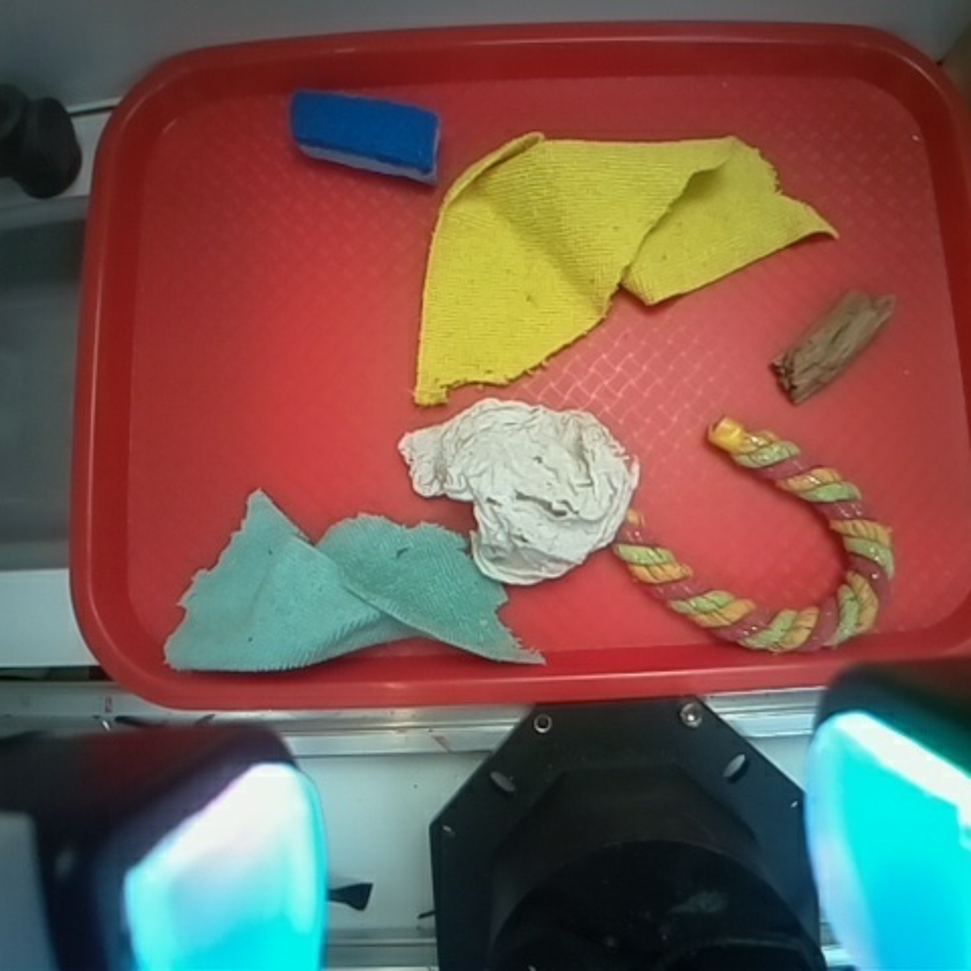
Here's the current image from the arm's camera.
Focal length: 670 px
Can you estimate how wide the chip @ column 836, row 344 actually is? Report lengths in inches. Approximately 1 in.
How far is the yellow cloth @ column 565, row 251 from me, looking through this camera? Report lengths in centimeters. Approximately 29 cm.
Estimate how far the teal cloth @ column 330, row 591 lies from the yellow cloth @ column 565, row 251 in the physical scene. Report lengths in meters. Approximately 0.17 m.
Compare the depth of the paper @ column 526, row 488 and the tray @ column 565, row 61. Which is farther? The tray.
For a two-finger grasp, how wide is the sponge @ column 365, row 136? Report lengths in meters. Approximately 0.03 m.
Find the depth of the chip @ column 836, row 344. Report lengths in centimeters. Approximately 29 cm.
